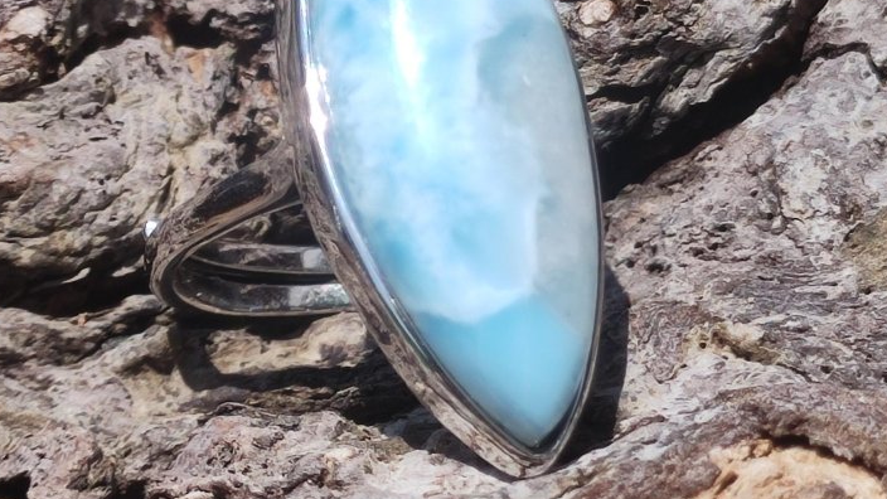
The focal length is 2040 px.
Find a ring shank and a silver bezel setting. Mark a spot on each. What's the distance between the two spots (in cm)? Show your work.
Ring shank: at (238, 257), depth ≈ 10.5 cm
Silver bezel setting: at (340, 216), depth ≈ 9.3 cm
Offset in the image plane ≈ 0.6 cm
Depth offset = 10.5 - 9.3 = 1.2 cm
Distance = √(offset in the image plane² + depth offset²) = √(0.6² + 1.2²) = 1.3 cm
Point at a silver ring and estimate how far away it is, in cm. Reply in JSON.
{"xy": [418, 150], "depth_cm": 9.2}
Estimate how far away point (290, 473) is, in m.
0.093
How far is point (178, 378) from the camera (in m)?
0.104
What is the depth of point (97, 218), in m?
0.101
